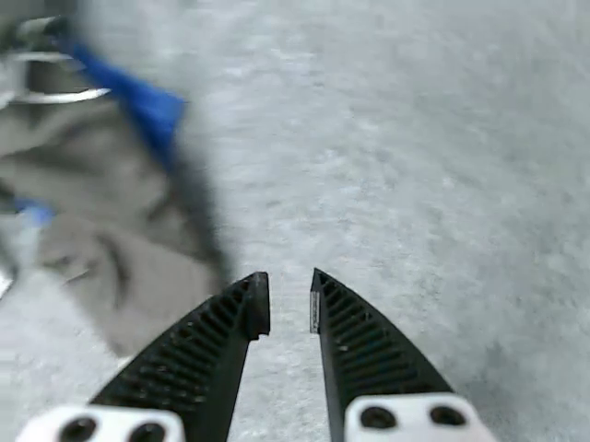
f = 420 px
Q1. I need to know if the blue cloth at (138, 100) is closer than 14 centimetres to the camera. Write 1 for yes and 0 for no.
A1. 0

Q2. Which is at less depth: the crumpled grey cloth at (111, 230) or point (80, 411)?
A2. Of the crumpled grey cloth at (111, 230) and point (80, 411), nearest the camera position is point (80, 411).

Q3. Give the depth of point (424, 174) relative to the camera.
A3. The camera is separated from point (424, 174) by 25.7 centimetres.

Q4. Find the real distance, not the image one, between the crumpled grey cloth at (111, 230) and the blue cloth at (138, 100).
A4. The blue cloth at (138, 100) lies at a distance from the crumpled grey cloth at (111, 230) of about 8.5 centimetres.

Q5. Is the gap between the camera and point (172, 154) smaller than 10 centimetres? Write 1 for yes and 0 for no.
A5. 0

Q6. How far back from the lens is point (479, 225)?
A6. Point (479, 225) lies at roughly 25.7 centimetres from the camera.

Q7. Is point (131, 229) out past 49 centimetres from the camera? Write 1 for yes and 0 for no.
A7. 0

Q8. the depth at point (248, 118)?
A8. Point (248, 118) has a depth from the camera of 26.0 centimetres.

